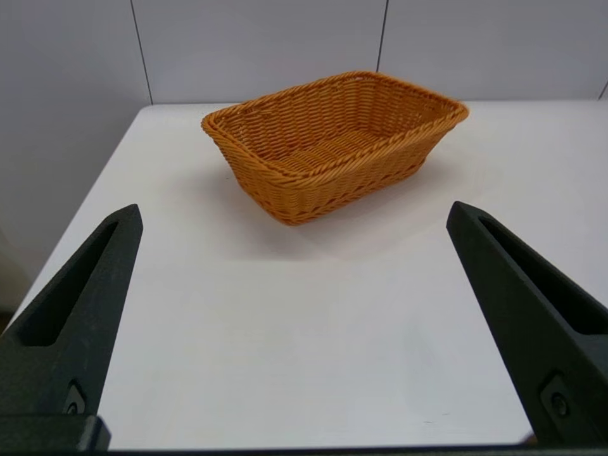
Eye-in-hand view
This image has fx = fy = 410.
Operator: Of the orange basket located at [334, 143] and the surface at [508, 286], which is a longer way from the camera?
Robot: the orange basket located at [334, 143]
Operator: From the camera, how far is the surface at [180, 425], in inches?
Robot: 11 in
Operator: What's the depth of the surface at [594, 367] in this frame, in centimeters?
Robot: 7 cm
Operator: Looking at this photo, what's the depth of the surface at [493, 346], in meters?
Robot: 0.36 m
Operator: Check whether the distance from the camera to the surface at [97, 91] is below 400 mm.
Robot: nope
